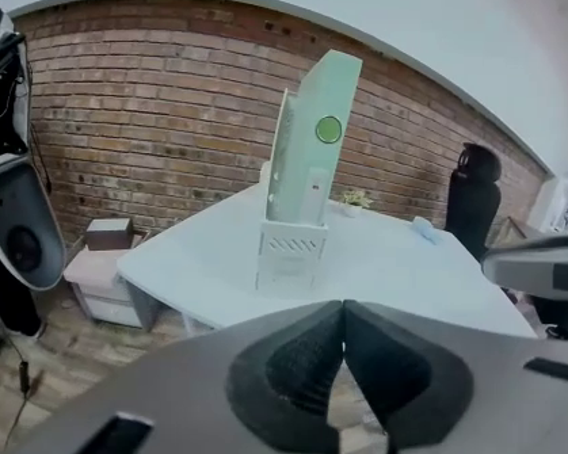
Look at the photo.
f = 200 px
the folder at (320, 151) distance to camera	21.7 centimeters.
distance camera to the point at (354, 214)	62.2 centimeters.
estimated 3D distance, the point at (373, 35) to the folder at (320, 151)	77.1 centimeters.
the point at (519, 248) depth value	9.2 centimeters.
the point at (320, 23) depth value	57.0 centimeters.
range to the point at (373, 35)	53.5 centimeters.
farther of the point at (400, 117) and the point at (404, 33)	The point at (400, 117).
